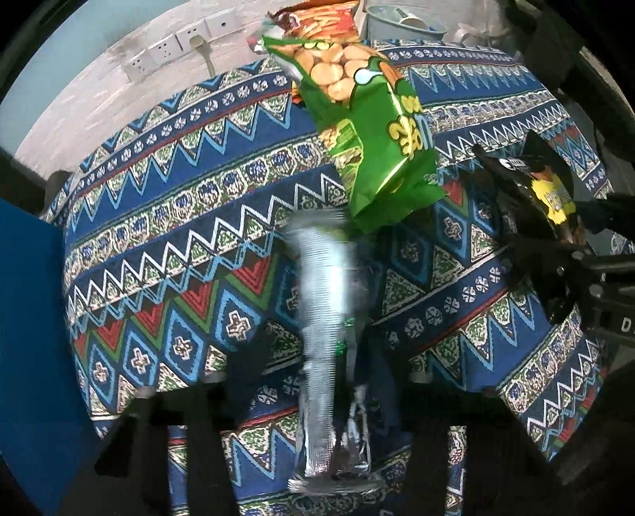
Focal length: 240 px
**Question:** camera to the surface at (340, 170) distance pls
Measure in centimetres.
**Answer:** 13.9 centimetres.

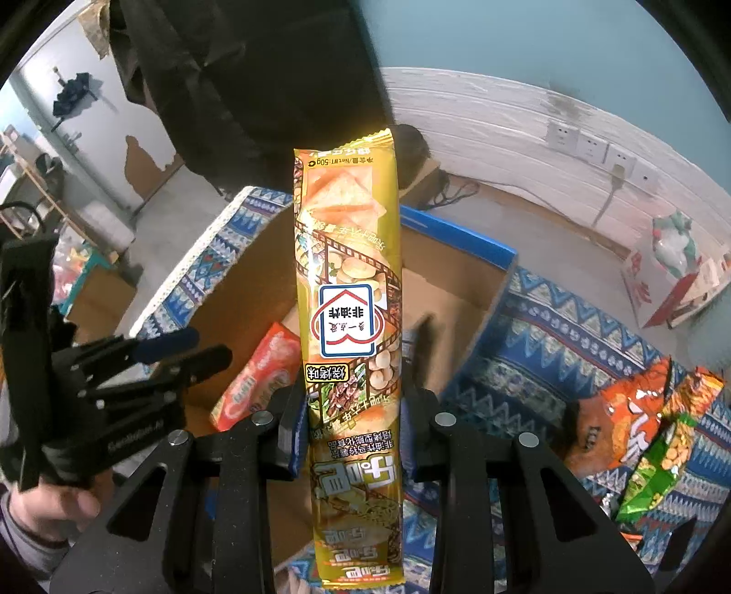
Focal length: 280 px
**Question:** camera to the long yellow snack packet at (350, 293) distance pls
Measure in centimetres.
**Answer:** 9.1 centimetres.

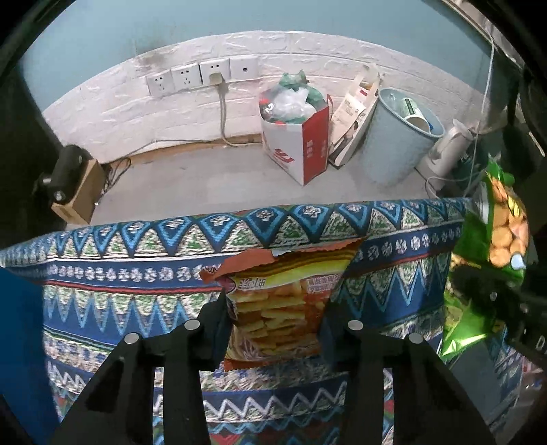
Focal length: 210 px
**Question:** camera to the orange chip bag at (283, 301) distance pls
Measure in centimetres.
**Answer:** 8.6 centimetres.

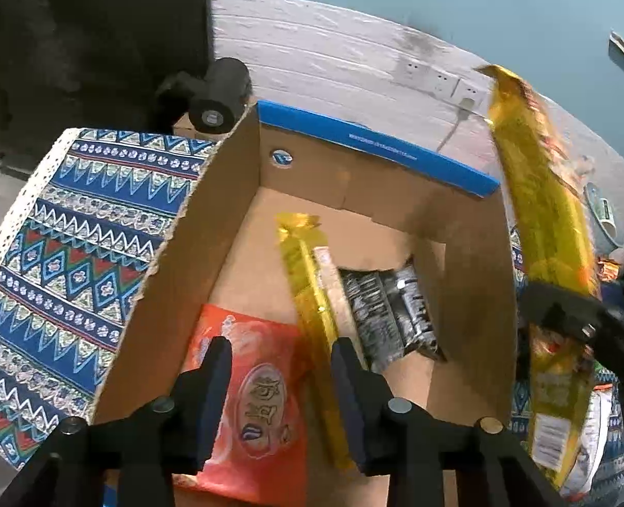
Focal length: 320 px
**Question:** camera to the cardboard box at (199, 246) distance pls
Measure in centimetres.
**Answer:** 21.6 centimetres.

